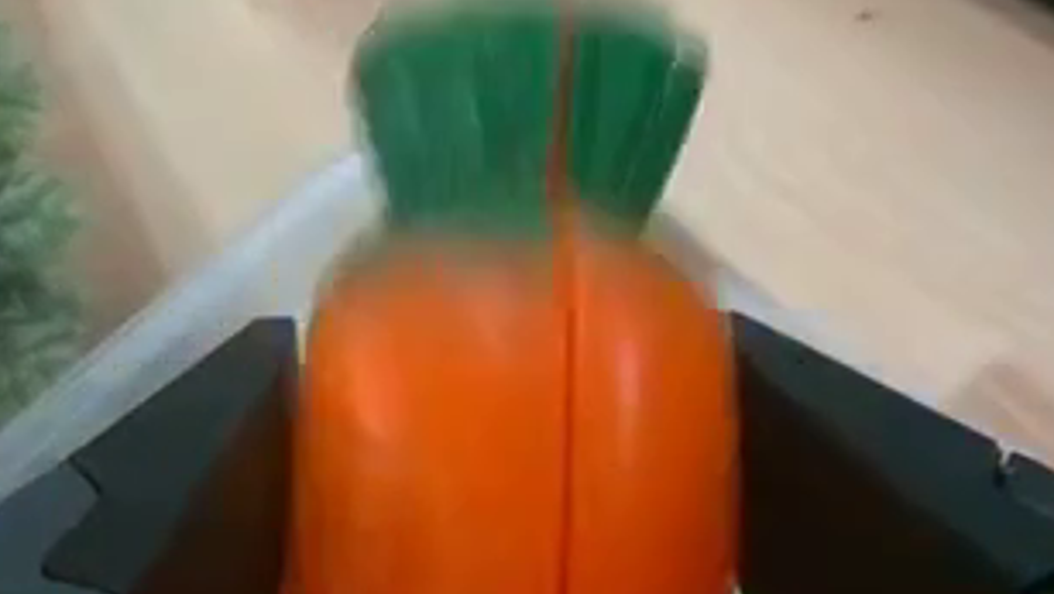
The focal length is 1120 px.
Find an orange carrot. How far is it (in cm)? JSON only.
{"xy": [516, 468], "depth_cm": 7.8}
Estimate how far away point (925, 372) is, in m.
0.207
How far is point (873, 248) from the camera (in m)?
0.226
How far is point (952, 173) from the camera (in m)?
0.231
